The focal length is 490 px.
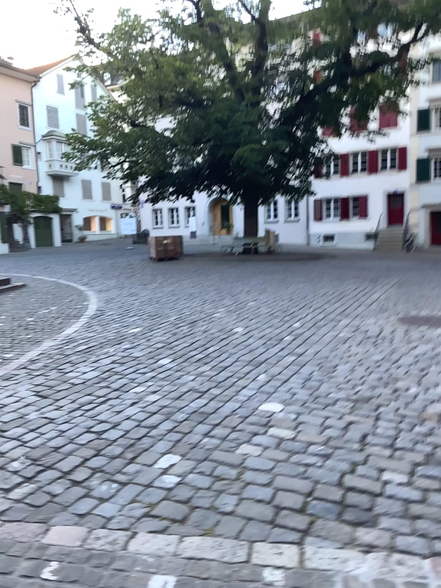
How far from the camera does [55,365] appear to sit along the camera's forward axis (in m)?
4.69

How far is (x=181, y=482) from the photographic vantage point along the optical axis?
2.61 metres

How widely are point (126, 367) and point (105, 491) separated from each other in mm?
2128

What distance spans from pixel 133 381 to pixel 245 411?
3.85ft

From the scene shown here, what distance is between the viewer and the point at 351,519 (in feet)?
7.34

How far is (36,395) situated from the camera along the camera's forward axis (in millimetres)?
3928

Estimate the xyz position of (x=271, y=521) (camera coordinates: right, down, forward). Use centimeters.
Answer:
(24, 107, 223)

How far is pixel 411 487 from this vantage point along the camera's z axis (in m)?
2.49

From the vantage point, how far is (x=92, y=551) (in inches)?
81.1

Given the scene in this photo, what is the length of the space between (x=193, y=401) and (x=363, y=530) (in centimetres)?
182

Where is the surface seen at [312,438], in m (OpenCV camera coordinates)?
(0.58, 0.95, 3.07)

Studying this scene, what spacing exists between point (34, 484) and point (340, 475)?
165 centimetres

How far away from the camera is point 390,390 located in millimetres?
3807

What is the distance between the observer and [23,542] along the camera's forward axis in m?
2.13

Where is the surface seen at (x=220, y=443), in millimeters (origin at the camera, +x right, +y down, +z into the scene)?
(6, 979, 3064)

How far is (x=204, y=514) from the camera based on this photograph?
7.56 ft
